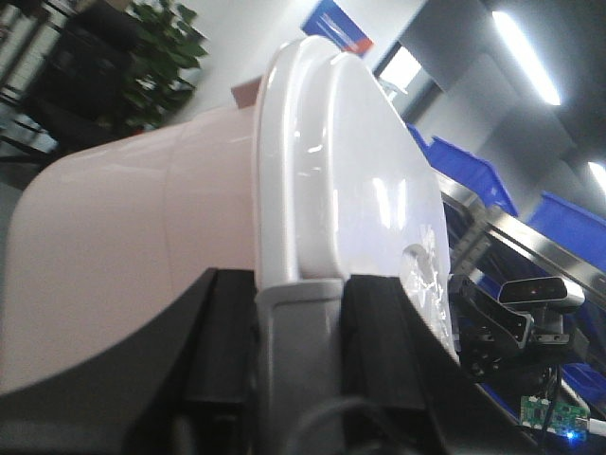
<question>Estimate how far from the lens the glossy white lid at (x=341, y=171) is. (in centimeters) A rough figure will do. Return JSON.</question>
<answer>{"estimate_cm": 12}</answer>
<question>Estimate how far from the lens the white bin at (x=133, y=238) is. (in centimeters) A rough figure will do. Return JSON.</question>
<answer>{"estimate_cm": 16}</answer>
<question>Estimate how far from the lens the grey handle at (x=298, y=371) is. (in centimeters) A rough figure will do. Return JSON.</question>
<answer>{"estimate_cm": 10}</answer>
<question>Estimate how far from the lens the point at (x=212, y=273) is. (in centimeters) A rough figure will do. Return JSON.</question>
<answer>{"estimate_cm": 11}</answer>
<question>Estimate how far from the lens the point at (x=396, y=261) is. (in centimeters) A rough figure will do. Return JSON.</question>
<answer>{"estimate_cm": 16}</answer>
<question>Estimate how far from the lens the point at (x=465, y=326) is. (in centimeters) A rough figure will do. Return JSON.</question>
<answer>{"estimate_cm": 40}</answer>
